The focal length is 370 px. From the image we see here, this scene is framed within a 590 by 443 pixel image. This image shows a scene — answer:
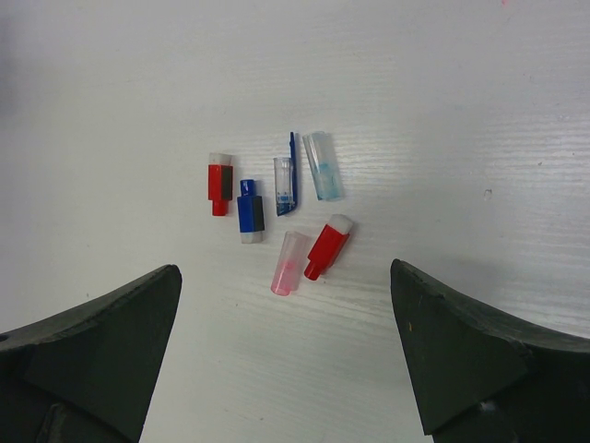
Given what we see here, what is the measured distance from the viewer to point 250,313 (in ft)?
0.79

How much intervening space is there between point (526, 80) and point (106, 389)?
19.9 cm

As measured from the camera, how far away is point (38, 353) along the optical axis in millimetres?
68

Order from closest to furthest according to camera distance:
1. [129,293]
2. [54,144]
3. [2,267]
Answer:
[129,293] → [54,144] → [2,267]

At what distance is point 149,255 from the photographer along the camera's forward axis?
0.921 ft

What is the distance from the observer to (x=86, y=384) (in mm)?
83

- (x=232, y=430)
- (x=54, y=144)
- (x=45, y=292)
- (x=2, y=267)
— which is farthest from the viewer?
(x=2, y=267)

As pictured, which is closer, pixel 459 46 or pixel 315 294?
pixel 459 46

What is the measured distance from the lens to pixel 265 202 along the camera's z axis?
0.753ft

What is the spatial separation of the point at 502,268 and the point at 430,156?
0.06 m

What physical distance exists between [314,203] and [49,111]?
10.86 inches

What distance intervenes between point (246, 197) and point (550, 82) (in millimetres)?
163

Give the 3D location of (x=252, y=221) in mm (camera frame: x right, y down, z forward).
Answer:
(-27, -2, 222)

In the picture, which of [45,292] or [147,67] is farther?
[45,292]

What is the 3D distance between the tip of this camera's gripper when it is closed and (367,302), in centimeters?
7.5

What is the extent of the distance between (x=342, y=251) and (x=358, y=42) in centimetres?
11.4

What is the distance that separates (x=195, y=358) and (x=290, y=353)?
0.268ft

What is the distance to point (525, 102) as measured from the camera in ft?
0.54

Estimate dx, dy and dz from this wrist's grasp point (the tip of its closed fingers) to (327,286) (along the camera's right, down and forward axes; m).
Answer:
(0.023, 0.017, 0.066)

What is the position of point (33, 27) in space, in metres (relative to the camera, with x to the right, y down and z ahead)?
(-0.240, -0.179, 0.328)

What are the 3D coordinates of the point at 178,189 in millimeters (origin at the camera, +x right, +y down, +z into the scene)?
(-85, -25, 262)

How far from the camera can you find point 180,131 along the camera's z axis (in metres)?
0.26

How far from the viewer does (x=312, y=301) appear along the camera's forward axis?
220 mm

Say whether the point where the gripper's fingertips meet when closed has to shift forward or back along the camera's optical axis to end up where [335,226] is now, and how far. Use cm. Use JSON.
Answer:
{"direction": "forward", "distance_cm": 5.7}

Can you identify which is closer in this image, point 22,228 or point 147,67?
point 147,67

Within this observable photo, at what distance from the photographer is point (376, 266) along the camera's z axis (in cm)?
20.0

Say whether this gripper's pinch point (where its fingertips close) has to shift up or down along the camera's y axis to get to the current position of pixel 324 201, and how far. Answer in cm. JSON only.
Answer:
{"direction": "up", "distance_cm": 3.2}
